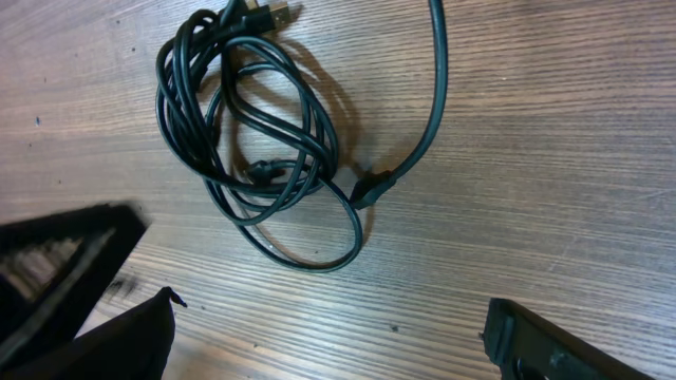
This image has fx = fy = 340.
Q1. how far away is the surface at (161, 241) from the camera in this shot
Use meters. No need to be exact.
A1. Looks like 0.36 meters.

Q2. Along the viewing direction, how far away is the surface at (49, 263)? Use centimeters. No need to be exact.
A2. Roughly 13 centimeters from the viewpoint.

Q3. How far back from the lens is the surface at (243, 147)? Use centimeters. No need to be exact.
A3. It's roughly 28 centimeters from the lens.

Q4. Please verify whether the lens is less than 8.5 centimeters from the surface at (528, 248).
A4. No.

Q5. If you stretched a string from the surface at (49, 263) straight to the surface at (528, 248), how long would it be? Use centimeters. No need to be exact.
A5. ~24 centimeters

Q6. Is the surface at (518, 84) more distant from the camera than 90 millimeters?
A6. Yes.

